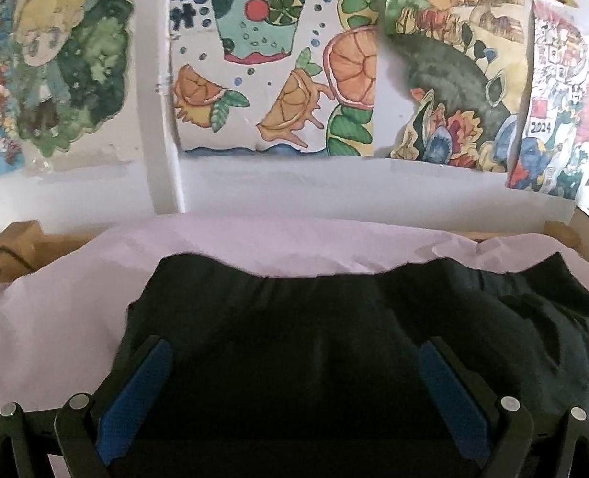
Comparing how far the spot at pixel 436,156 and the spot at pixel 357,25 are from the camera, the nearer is the spot at pixel 357,25.
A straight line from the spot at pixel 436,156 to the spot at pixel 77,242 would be 56 centimetres long.
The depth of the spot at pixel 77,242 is 37 centimetres.
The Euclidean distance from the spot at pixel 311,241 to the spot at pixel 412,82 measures 25 centimetres.
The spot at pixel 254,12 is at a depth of 27 centimetres.
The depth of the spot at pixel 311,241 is 33 centimetres.
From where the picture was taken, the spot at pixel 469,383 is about 7 centimetres away.
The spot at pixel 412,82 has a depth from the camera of 33 centimetres.
